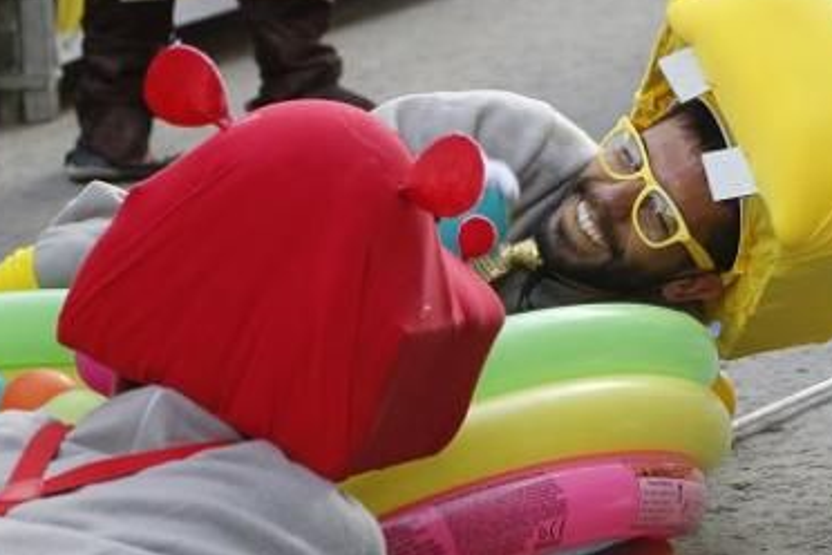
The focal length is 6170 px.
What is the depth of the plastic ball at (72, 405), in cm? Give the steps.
Endpoints: (36, 412), (108, 400)
True size ≈ 8.2 cm
Size in pixels = sqrt((108 - 36)^2 + (412 - 400)^2) = 73 px
Depth = focal length * true size / size in pixels = 6170 * 8.2 / 73 = 693.1 cm
